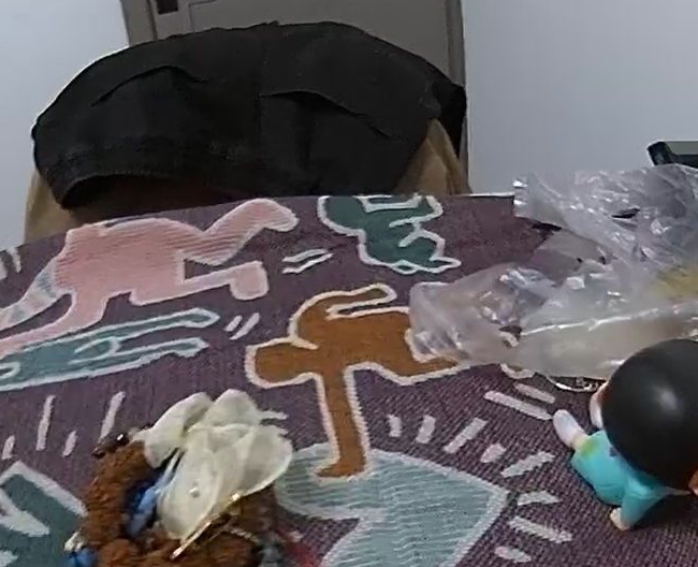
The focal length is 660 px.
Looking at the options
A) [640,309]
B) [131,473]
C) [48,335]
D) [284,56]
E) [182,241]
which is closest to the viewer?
[131,473]

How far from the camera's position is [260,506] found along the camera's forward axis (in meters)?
0.288

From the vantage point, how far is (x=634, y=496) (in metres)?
0.266

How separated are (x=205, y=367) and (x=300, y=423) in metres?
0.086

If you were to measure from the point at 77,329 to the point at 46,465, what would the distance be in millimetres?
155

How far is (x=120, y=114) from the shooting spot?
722 mm

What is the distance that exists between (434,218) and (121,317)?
10.68 inches

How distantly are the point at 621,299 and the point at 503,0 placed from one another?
1371 mm

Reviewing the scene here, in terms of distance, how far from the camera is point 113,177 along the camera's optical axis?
714mm

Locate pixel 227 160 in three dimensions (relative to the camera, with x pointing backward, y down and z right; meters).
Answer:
(-0.753, -0.145, -0.137)

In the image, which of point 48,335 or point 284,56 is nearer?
point 48,335

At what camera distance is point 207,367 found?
0.411 metres

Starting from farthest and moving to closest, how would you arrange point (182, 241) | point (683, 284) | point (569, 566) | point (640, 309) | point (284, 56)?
point (284, 56), point (182, 241), point (683, 284), point (640, 309), point (569, 566)

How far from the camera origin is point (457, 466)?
0.321 meters

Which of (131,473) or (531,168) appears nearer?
(131,473)

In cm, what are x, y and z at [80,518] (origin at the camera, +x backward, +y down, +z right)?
(-30.2, 11.7, -13.7)

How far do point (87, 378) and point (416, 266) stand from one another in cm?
26.0

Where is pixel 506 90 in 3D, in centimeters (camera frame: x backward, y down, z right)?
(-158.7, -49.2, 39.6)

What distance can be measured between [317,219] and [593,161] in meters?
0.884

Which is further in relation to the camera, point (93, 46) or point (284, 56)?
point (93, 46)

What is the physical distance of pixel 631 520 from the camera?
0.890 ft

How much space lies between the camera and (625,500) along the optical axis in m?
0.271

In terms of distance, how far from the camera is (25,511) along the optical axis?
305 millimetres
